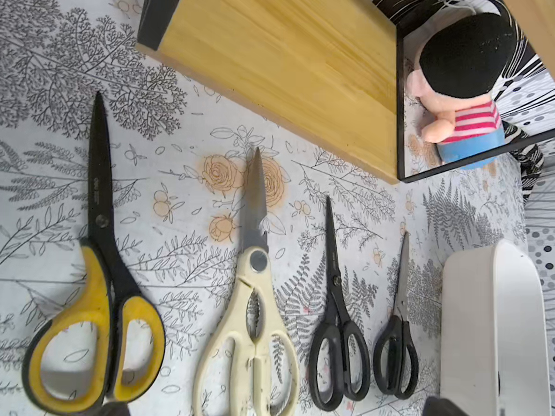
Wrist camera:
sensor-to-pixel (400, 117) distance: 39 centimetres
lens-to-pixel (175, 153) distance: 22 centimetres
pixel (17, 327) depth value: 15 centimetres
